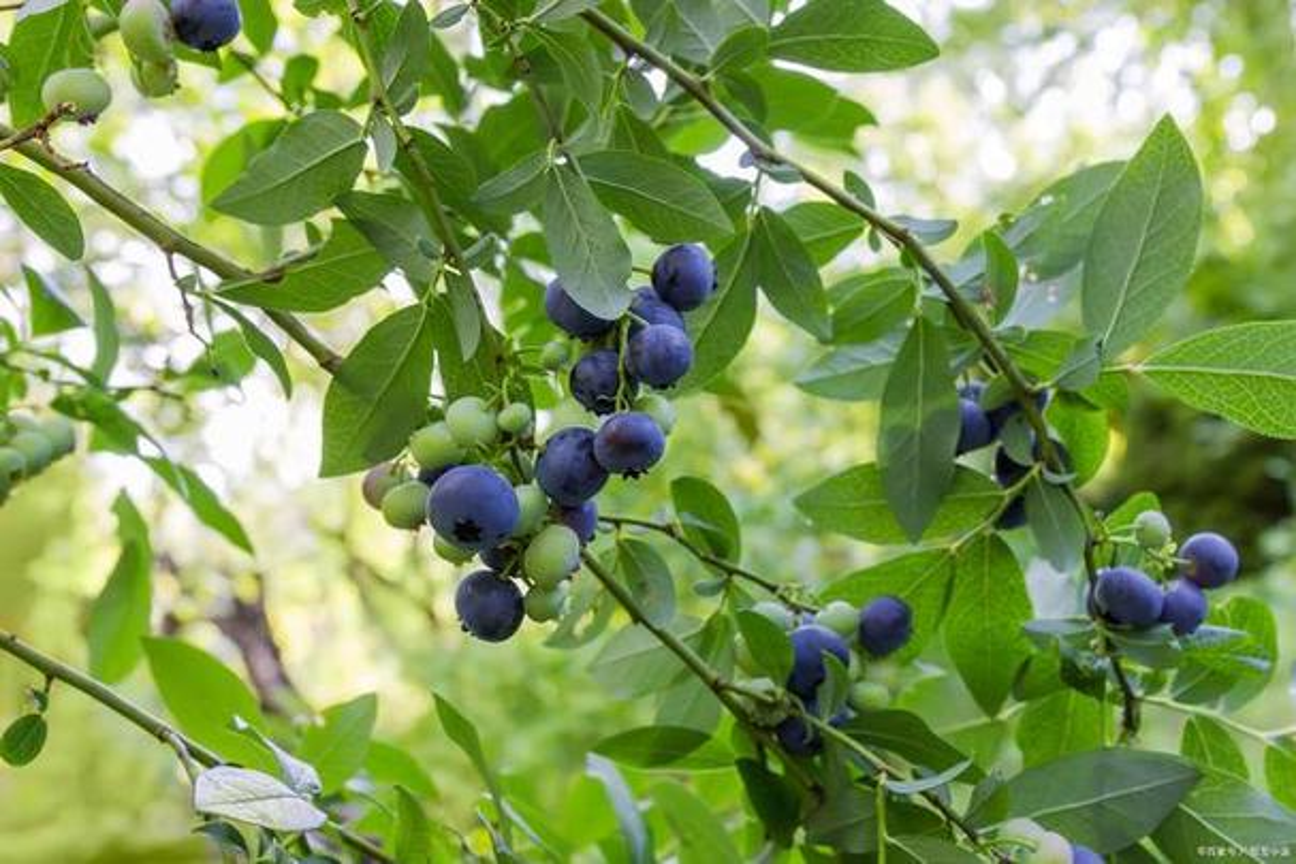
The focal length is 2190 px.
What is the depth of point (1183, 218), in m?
0.431
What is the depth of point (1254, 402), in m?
0.427
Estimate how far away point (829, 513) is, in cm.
47.4
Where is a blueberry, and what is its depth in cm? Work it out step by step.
Position in the image: (472, 506)
Edge pixels: (430, 496), (517, 519)
Apparent size = sqrt((517 - 430)^2 + (519 - 496)^2) = 90 px
Physical size: about 1.5 cm
Distance = focal length * physical size / apparent size = 2190 * 1.5 / 90 = 36.5 cm
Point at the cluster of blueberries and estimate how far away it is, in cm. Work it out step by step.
Position in the image: (569, 464)
Edge pixels: (457, 613), (709, 259)
Apparent size = sqrt((709 - 457)^2 + (613 - 259)^2) = 435 px
Physical size: about 7.4 cm
Distance = focal length * physical size / apparent size = 2190 * 7.4 / 435 = 37.3 cm
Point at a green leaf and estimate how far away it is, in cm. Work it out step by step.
Position in the image: (1143, 240)
Edge pixels: (1107, 355), (1173, 120)
Apparent size = sqrt((1173 - 1107)^2 + (355 - 120)^2) = 244 px
Physical size: about 4.9 cm
Distance = focal length * physical size / apparent size = 2190 * 4.9 / 244 = 44.0 cm
